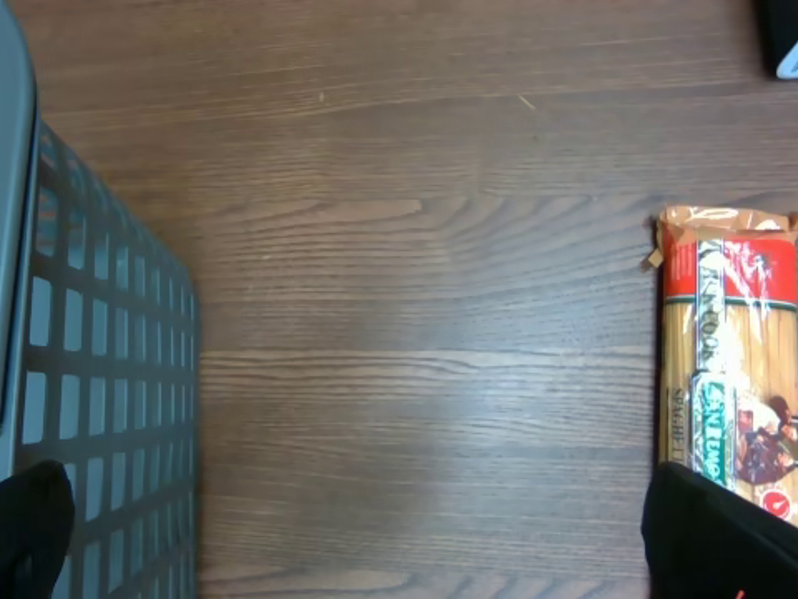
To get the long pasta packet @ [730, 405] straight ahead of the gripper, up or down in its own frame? down
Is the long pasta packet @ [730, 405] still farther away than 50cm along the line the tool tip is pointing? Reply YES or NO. NO
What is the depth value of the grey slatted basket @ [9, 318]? 15.9cm
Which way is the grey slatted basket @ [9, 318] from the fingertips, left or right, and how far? left 10.1cm
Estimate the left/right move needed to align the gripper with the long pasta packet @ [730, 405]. right 25.4cm
